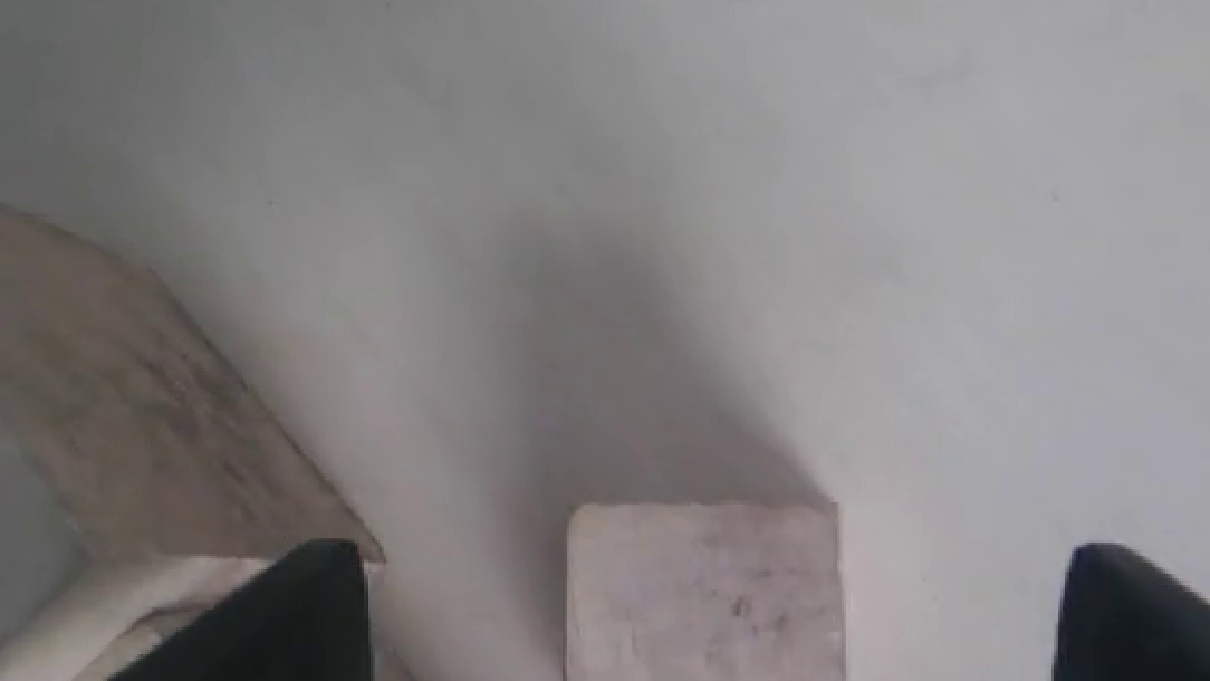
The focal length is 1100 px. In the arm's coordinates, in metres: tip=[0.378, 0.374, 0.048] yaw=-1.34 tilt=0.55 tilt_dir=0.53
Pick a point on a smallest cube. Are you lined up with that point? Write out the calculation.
Smallest cube: at (704, 668)
Spot straight below the gripper: (739, 588)
Error right in the image ≈ -0.005 m
Error up in the image ≈ -0.011 m
Image right, in the arm's axes = (cos(yaw), sin(yaw)) = (cos(-1.34), sin(-1.34)) = (0.229, -0.973)
Image up, in the arm's axes = (-sin(yaw), cos(yaw)) = (0.973, 0.229)
Move = error right * image right + error up * image up = -0.005 * (0.229, -0.973) + (-0.011) * (0.973, 0.229) = (-0.012, 0.002) m
New position = tip + move = (0.378, 0.374) + (-0.012, 0.002) = (0.366, 0.376) m
Length of the move = sqrt((-0.012)^2 + 0.002^2) = 0.012 m
Lined up (within 0.02 m)? 0.012 < 0.02, so yes
